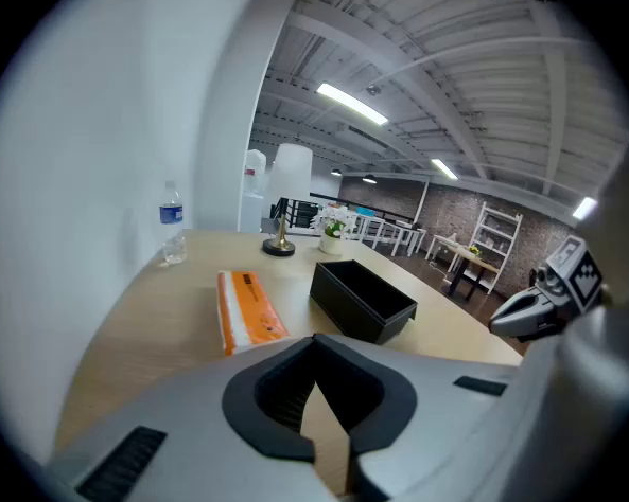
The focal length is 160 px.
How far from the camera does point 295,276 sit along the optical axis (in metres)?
0.469

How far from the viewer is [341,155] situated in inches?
232.77

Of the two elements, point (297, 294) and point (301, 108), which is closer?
point (297, 294)

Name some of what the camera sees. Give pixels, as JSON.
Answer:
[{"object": "black box container", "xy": [363, 297]}]

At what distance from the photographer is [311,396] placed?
171 mm

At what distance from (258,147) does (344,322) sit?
7.023 meters

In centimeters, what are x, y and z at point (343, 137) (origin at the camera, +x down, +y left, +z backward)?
(-371.9, -94.0, -457.8)

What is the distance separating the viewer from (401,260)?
3.873 metres

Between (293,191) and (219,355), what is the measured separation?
47.9cm

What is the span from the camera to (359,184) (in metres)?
6.477

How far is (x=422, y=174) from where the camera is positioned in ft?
17.043

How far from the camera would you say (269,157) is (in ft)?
19.021

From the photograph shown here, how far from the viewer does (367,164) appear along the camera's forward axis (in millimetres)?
6350

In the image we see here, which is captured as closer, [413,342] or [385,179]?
[413,342]

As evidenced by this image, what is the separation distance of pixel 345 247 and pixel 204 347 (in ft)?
2.524

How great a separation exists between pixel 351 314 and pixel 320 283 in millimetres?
106

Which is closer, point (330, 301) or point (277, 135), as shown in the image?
point (330, 301)

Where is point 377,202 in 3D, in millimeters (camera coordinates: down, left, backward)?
(-2160, -2781, -6746)
